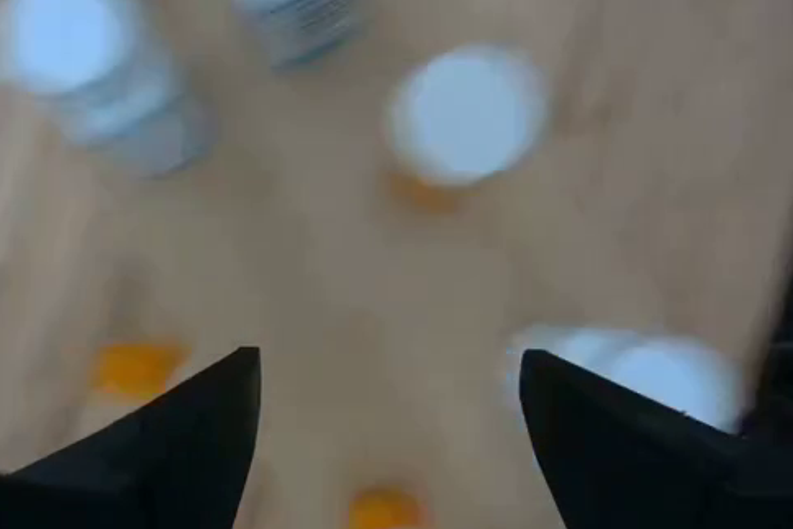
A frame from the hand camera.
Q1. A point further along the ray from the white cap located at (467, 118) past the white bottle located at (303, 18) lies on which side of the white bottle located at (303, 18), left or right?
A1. left

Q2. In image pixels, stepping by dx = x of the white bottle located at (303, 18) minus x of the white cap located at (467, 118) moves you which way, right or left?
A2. left

